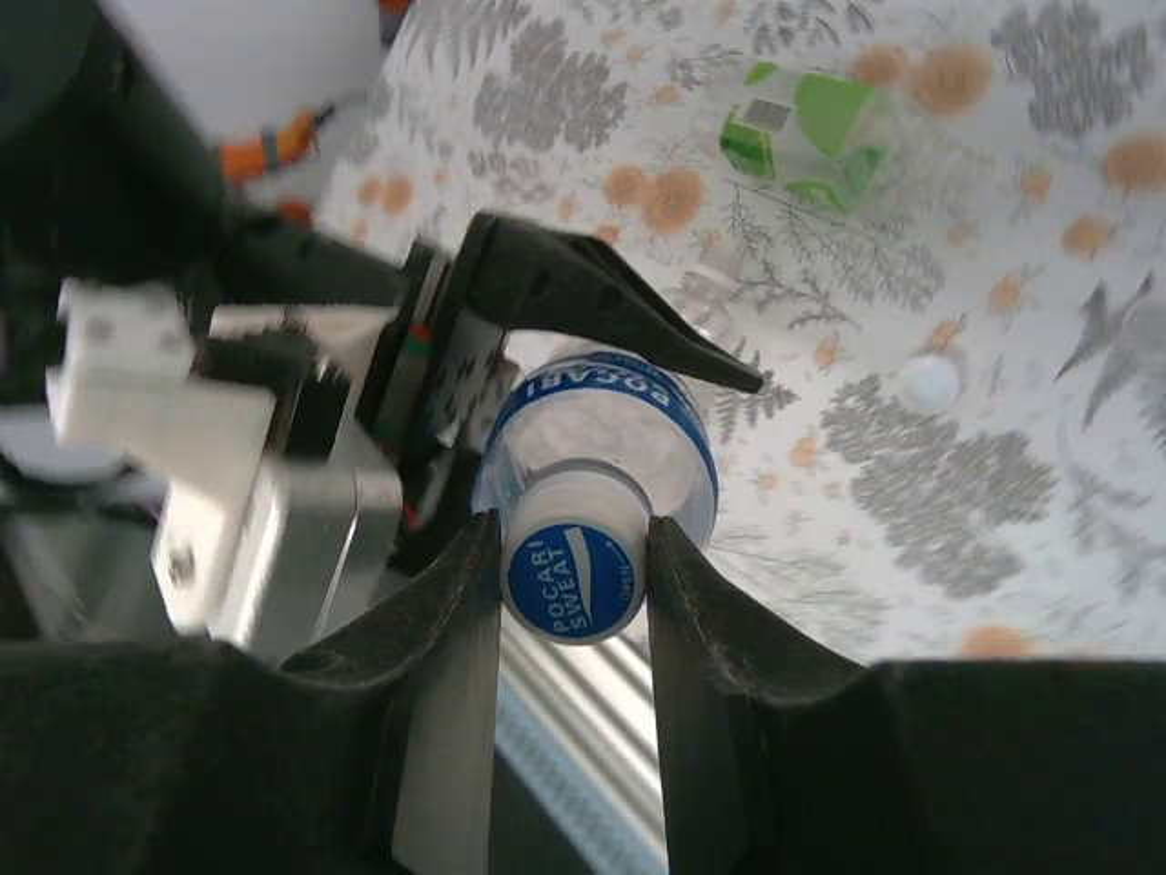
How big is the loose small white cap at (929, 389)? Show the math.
Physical span ≈ 3.1 cm
Edges: (929, 356), (929, 412)
Span in the image = 412 − 356 = 56 px
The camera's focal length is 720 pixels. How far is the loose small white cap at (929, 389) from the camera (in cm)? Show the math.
Depth = focal length × physical span ÷ span in the image = 720 × 3.1 ÷ 56 = 39.9 cm
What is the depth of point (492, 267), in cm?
16.1
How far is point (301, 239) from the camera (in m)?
0.206
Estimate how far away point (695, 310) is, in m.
0.467
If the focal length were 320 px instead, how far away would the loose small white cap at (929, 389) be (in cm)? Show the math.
Depth = focal length × physical span ÷ span in the image = 320 × 3.1 ÷ 56 = 17.7 cm
